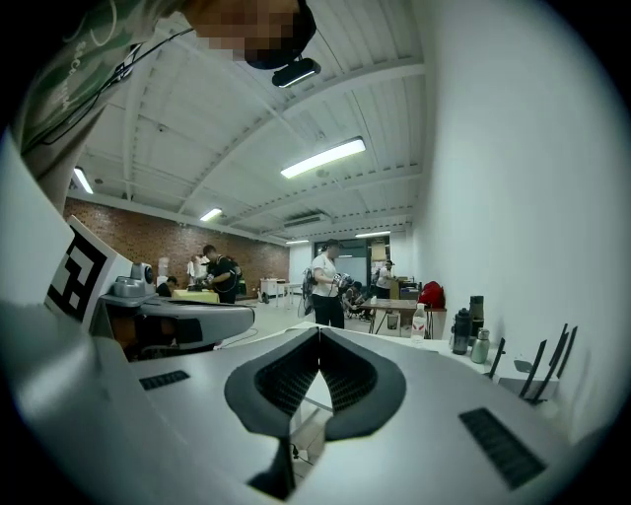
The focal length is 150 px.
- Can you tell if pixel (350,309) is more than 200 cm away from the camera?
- yes
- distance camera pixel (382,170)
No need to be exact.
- ~236 cm
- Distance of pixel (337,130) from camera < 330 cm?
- yes
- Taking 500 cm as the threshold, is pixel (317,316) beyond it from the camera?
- no
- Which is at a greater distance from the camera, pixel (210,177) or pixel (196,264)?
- pixel (196,264)
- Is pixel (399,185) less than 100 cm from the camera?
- no
